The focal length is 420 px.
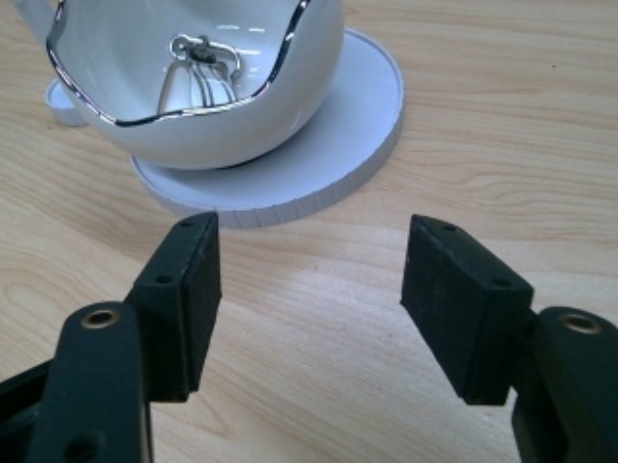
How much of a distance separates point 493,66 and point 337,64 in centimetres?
11.9

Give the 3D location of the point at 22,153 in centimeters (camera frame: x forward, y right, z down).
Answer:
(28.3, -20.4, -5.6)

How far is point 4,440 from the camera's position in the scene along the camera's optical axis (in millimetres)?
57

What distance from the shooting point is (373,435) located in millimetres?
155

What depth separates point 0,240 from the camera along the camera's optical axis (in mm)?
237

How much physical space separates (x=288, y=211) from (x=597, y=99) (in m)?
0.18

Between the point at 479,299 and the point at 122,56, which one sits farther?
the point at 122,56

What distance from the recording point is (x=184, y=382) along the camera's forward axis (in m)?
0.07

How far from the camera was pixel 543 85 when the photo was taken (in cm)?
24.4

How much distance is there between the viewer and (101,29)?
0.21 meters

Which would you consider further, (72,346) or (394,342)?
(394,342)

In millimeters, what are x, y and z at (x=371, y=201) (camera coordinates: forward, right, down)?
(215, 31, -15)

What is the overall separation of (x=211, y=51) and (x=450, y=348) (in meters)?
0.22

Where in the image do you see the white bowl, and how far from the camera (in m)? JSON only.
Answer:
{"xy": [199, 87], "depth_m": 0.208}

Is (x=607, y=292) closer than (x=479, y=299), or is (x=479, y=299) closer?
(x=479, y=299)

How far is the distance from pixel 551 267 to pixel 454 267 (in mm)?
125

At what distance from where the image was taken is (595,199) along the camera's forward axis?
19.9cm

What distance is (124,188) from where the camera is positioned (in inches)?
9.72
